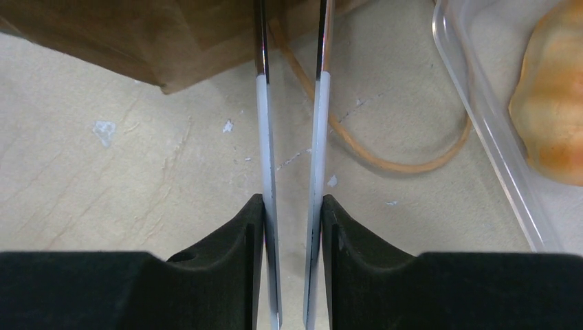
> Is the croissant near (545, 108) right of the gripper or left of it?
right
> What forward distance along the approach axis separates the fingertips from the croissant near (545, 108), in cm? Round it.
2
